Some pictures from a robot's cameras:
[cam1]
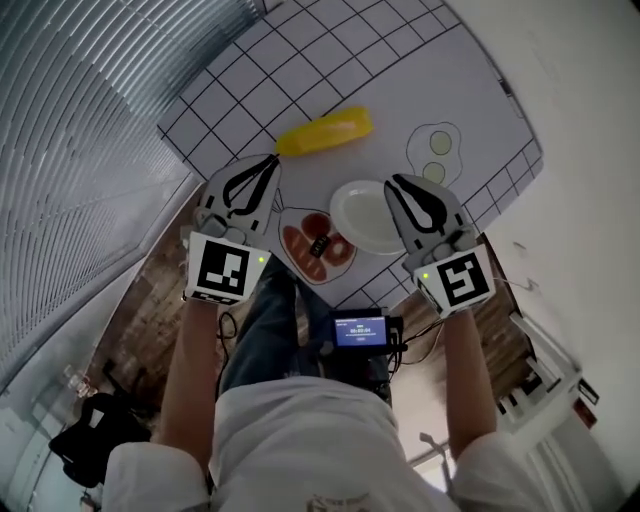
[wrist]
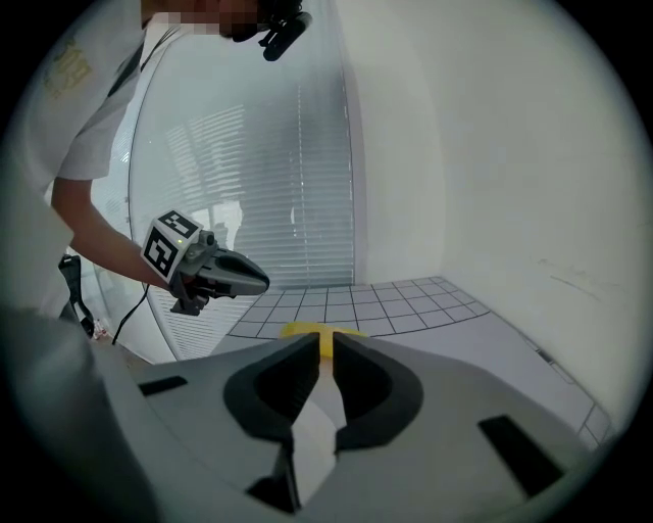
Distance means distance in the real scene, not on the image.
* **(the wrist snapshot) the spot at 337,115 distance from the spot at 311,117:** 7.8 centimeters
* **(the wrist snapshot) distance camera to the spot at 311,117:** 37.1 centimeters
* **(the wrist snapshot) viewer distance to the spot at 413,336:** 24.0 centimeters
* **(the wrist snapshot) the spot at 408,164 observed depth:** 38.2 centimeters
